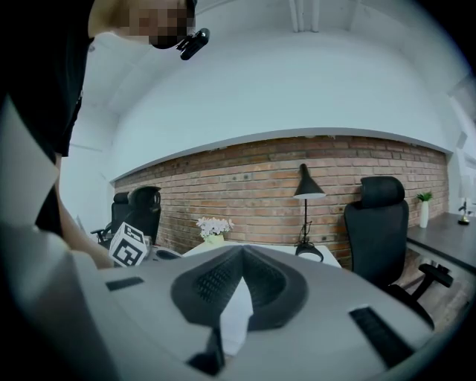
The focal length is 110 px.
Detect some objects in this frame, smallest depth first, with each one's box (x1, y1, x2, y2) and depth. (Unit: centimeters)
black desk lamp: [294, 164, 326, 261], 43.1 cm
black office chair: [125, 186, 161, 244], 61.3 cm
white flower bouquet: [196, 217, 234, 239], 66.0 cm
white vase: [205, 234, 225, 246], 67.9 cm

